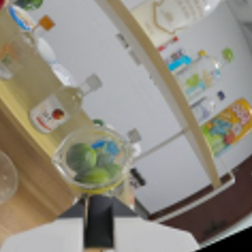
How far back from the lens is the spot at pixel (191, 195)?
2829 mm
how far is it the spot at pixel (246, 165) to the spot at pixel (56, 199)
3084 mm
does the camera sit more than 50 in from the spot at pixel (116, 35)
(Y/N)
Y
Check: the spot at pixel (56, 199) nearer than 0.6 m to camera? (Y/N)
Y
